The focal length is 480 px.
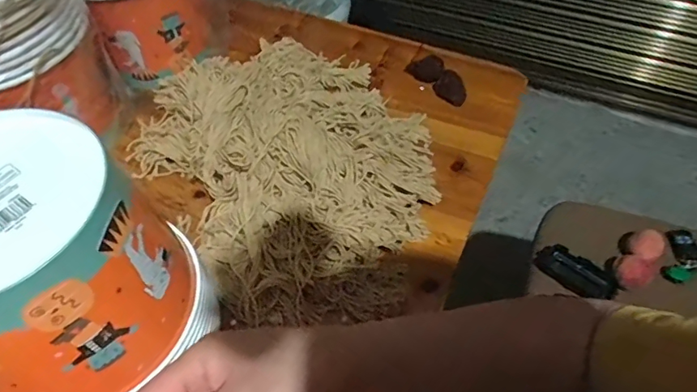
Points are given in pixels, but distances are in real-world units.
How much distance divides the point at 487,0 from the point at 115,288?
1.372 m

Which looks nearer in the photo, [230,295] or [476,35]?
[230,295]

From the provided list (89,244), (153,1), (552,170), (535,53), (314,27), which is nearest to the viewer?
(89,244)

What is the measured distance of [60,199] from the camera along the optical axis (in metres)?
0.260

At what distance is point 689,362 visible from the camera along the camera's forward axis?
0.270 metres

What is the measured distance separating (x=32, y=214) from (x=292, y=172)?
0.225m

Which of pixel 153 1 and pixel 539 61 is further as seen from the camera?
pixel 539 61

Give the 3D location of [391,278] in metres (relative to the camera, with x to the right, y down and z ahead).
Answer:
(0.038, 0.073, 0.429)

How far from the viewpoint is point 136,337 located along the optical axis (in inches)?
11.83

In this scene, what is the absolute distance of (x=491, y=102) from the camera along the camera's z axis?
56.3cm

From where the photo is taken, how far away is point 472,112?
0.558 metres

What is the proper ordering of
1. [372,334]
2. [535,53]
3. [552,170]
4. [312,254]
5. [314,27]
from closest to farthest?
[372,334] < [312,254] < [314,27] < [552,170] < [535,53]

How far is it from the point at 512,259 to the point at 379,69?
721mm

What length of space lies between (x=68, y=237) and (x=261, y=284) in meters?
0.177

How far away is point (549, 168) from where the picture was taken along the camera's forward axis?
1.412 meters

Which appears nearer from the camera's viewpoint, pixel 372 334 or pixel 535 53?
pixel 372 334

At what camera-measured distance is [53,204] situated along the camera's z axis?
0.259 m

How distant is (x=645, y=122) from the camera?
135.6 cm

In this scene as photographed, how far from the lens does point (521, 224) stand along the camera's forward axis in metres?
1.272

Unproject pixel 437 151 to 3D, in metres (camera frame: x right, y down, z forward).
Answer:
(0.098, -0.050, 0.529)

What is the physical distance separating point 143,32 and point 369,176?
30.5cm

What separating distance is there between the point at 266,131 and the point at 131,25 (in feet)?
0.664

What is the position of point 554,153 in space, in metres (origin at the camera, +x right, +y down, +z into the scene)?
(0.599, -0.124, 1.395)
